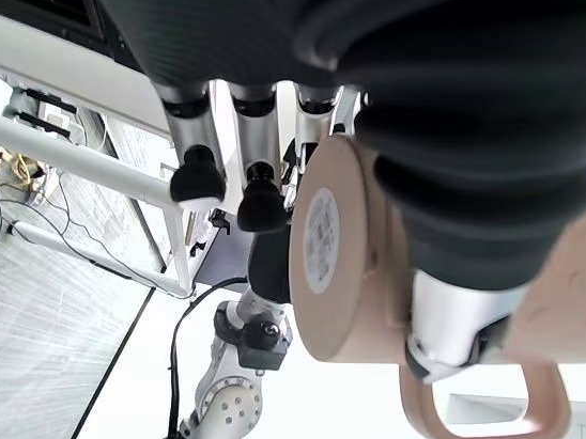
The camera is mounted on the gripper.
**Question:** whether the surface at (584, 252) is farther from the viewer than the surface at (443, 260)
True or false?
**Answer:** True.

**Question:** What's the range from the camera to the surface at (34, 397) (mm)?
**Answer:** About 1741mm.

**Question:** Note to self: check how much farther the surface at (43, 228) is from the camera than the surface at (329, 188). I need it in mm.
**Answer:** About 1238mm.

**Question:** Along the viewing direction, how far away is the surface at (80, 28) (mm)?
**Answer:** About 391mm.

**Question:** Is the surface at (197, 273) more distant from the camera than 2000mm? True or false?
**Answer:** False.

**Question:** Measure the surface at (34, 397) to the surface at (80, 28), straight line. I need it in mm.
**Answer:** About 2097mm.

